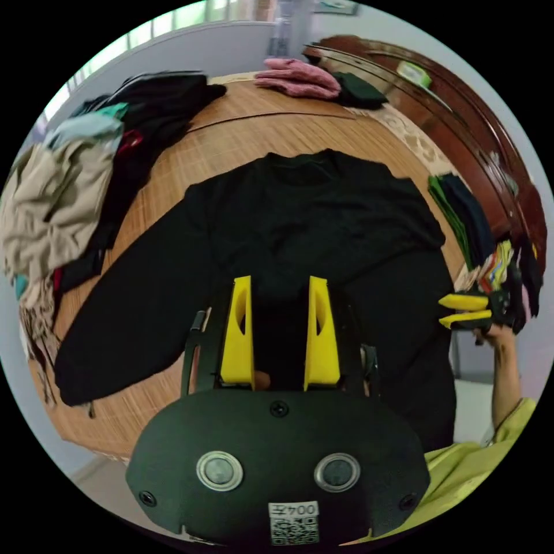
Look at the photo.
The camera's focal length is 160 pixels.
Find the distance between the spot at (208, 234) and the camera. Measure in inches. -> I'd say 10.3in.
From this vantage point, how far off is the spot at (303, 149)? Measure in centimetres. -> Roughly 35.6cm.
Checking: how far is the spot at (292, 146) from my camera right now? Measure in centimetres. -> Roughly 35.5cm from the viewpoint.
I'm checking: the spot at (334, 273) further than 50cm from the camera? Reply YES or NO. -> NO
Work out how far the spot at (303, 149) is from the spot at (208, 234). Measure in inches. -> Estimated: 13.8in.
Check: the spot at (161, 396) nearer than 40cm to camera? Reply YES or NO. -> YES
